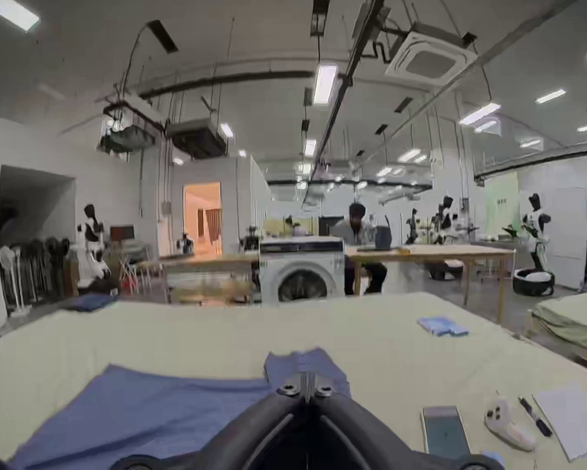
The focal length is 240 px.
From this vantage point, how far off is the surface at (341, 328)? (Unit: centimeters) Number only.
80.3

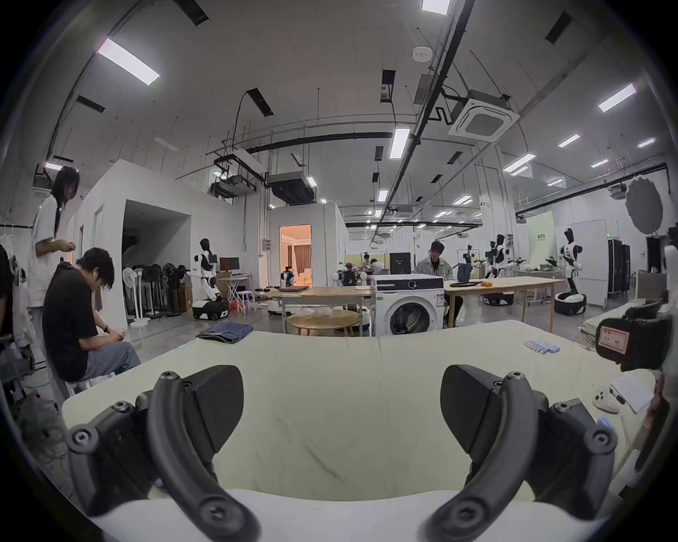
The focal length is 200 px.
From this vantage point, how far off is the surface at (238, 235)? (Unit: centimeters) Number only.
598.7

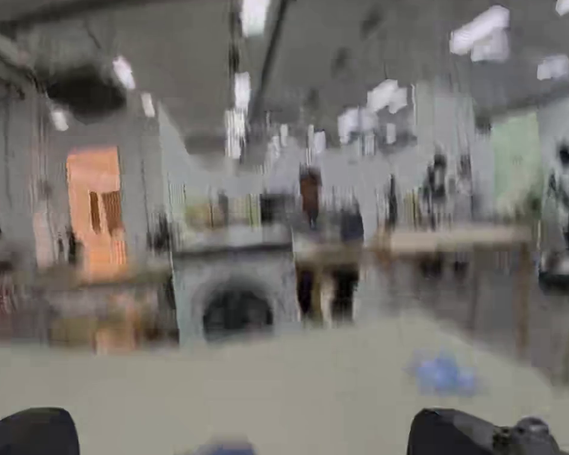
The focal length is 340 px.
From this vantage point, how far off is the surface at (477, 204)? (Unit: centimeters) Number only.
432.8

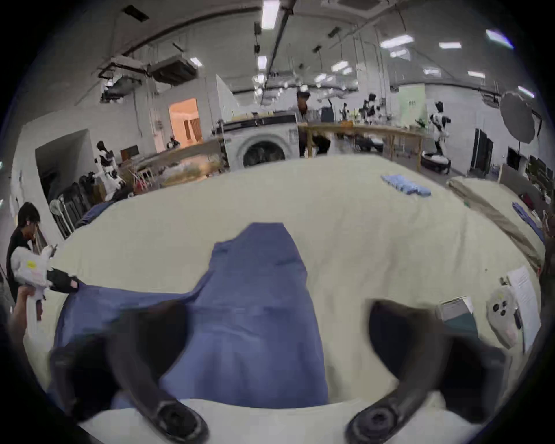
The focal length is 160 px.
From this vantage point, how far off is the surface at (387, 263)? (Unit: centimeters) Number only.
22.9

